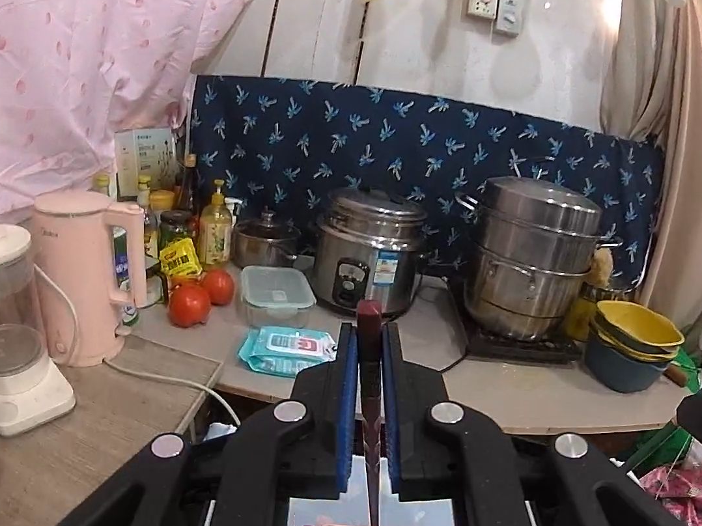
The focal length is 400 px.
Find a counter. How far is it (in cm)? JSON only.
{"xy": [530, 383], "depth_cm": 72.3}
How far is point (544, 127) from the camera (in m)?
1.033
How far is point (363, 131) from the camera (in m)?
1.062
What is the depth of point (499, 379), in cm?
72.6
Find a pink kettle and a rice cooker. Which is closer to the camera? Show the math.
Pink kettle: pixel (84, 275), depth ≈ 45.2 cm
Rice cooker: pixel (372, 259), depth ≈ 83.8 cm
Compare the depths: 45.2 < 83.8
Closer to the camera: pink kettle
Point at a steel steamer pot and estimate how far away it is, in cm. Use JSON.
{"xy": [530, 256], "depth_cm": 74.3}
